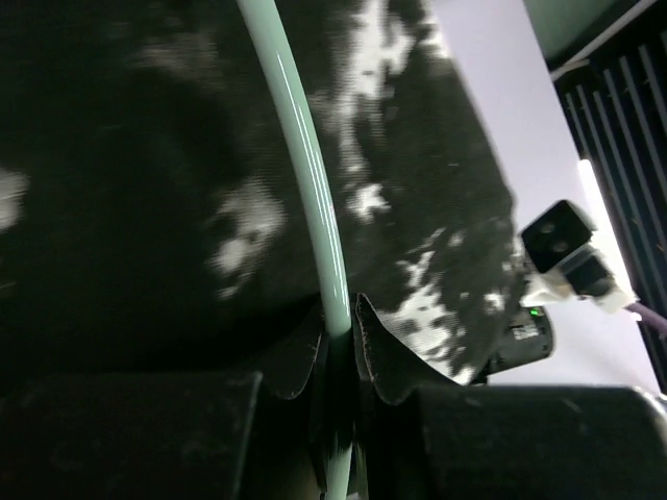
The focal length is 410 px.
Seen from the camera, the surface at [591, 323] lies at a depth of 877 mm.
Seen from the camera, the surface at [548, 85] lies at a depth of 868 mm.
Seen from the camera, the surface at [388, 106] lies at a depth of 160 mm.
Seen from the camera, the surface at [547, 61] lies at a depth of 2361 mm.
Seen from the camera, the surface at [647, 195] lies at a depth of 2310 mm.
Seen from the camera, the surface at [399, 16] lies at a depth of 155 mm.
